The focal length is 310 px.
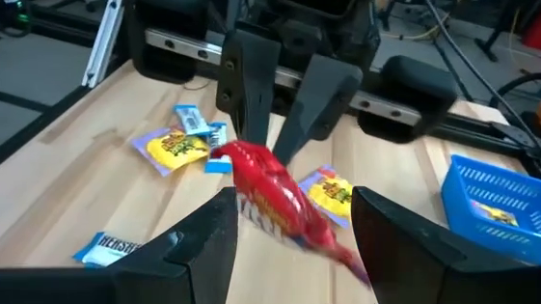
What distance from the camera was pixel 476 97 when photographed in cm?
271.0

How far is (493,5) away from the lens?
3464mm

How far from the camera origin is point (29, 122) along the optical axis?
0.396 metres

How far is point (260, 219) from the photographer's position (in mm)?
108

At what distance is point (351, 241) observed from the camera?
354mm

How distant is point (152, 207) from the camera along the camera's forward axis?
13.32 inches

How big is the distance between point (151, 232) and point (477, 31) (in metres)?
4.474

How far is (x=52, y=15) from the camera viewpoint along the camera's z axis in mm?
578

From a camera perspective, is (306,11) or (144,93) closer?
(306,11)

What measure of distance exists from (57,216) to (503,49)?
15.189 ft

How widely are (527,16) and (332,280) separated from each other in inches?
177.87

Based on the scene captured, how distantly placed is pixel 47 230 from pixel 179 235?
0.302 meters

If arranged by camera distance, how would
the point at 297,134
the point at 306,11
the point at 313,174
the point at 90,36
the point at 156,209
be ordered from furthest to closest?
the point at 90,36
the point at 313,174
the point at 156,209
the point at 306,11
the point at 297,134

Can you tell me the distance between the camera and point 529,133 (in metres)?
0.515

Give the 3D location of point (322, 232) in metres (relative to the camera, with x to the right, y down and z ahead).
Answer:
(0.016, 0.025, 0.098)

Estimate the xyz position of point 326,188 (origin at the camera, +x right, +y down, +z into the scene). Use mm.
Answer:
(70, 46, 395)

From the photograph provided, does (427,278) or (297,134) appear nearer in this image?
(427,278)

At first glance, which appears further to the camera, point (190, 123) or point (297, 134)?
point (190, 123)

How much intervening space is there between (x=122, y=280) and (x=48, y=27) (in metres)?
0.698

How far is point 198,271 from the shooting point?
6.1 centimetres

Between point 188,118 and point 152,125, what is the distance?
0.163ft

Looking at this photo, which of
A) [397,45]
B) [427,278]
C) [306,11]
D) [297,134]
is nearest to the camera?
[427,278]

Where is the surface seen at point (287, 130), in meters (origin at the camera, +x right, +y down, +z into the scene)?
(0.008, -0.010, 0.150)
